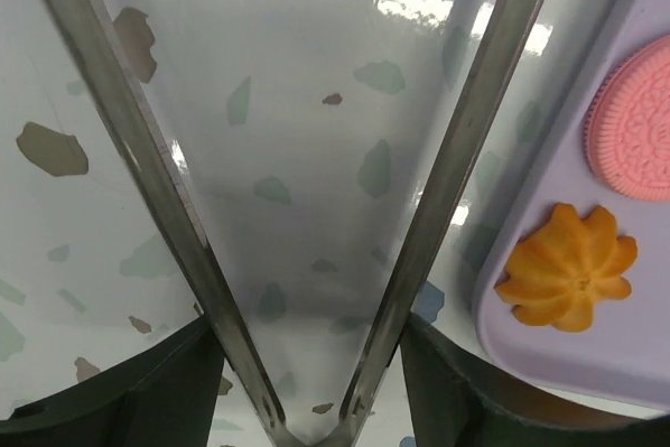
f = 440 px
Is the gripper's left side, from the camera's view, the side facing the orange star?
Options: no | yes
no
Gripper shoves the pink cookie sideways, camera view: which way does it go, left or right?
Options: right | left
right
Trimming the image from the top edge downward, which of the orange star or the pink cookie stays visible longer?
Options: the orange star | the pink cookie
the orange star
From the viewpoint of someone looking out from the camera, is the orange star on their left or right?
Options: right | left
right
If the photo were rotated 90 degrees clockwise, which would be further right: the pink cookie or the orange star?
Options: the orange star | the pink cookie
the pink cookie
